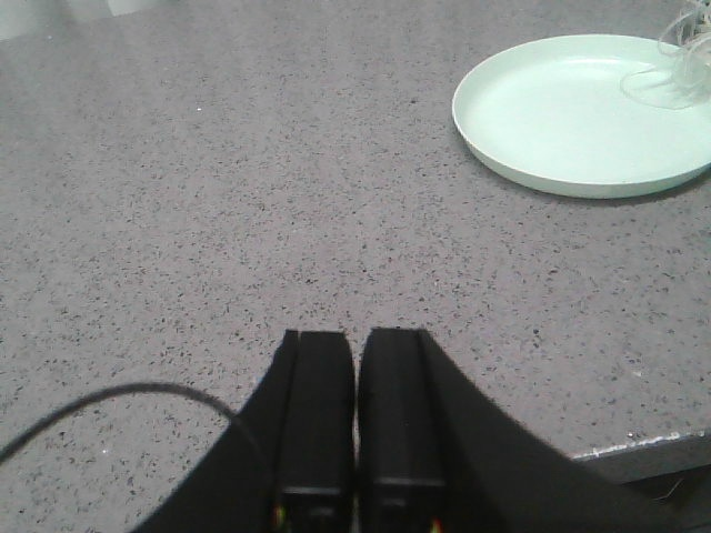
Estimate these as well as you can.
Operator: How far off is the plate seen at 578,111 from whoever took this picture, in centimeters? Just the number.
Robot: 39.8
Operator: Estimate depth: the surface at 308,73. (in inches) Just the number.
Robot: 20.8
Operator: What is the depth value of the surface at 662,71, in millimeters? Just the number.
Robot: 414
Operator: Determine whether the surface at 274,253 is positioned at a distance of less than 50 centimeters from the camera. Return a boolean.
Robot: True
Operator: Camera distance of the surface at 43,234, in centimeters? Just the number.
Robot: 40.7
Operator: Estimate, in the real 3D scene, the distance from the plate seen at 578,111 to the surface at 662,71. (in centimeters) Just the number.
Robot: 7.9
